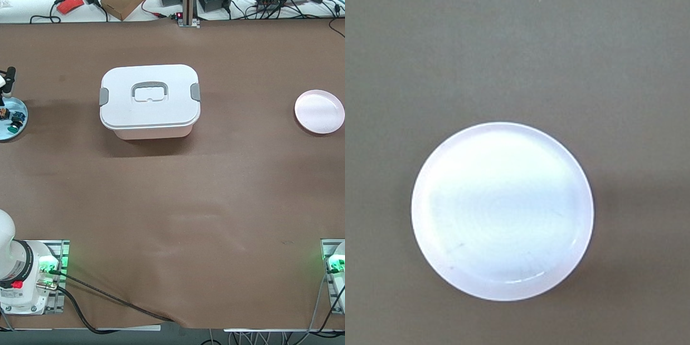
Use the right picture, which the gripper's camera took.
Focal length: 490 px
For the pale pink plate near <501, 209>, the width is eighteen centimetres.
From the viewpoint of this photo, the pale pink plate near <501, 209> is fifty-one centimetres away.
